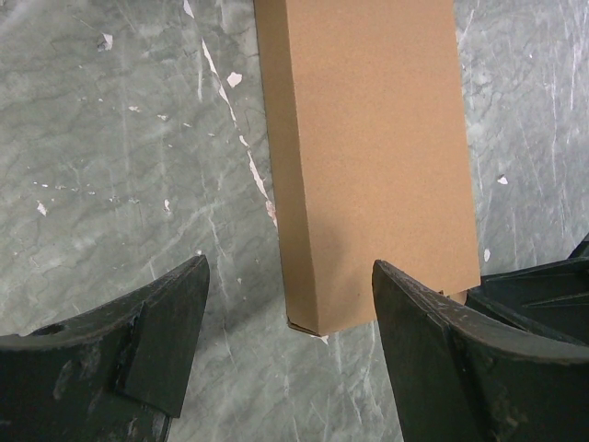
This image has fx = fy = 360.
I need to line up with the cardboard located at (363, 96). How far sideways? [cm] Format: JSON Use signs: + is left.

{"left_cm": -3.3}

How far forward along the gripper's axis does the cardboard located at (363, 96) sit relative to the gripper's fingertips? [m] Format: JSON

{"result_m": 0.087}

